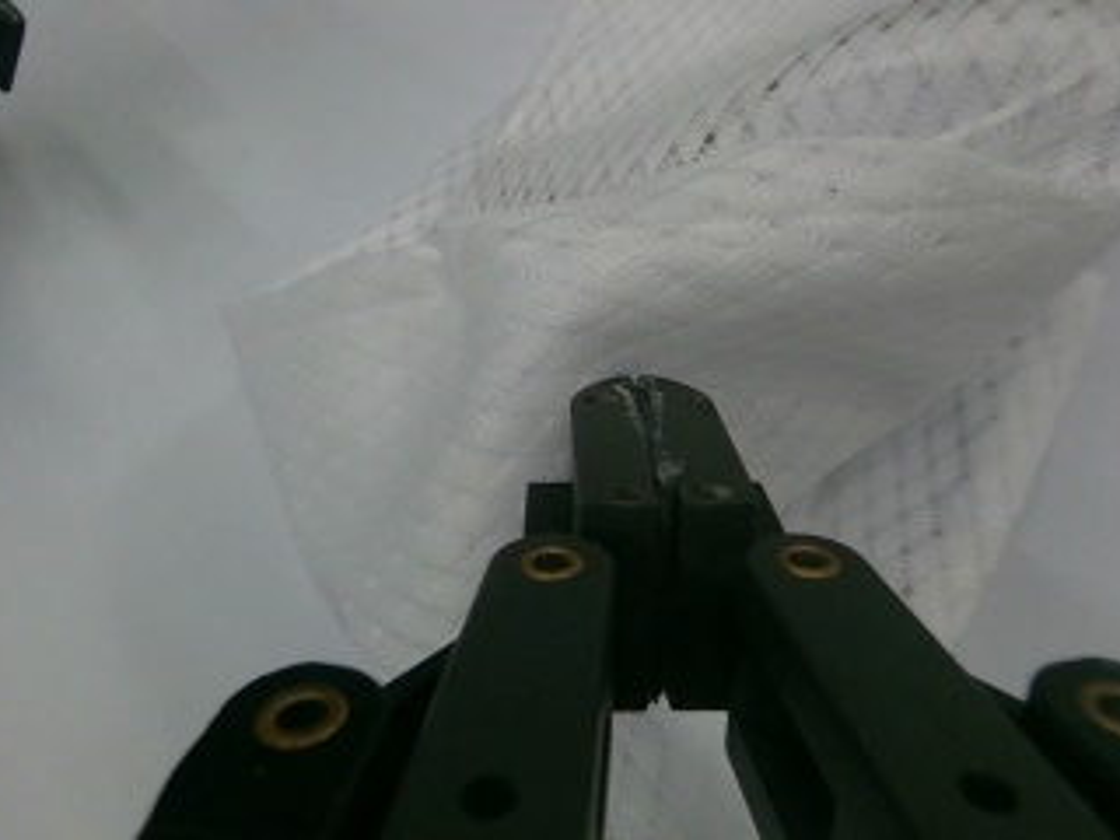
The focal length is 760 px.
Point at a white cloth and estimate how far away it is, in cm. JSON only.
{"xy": [796, 264], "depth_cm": 13.3}
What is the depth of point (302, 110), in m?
0.245
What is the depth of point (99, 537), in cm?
17.6
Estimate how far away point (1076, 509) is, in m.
0.141
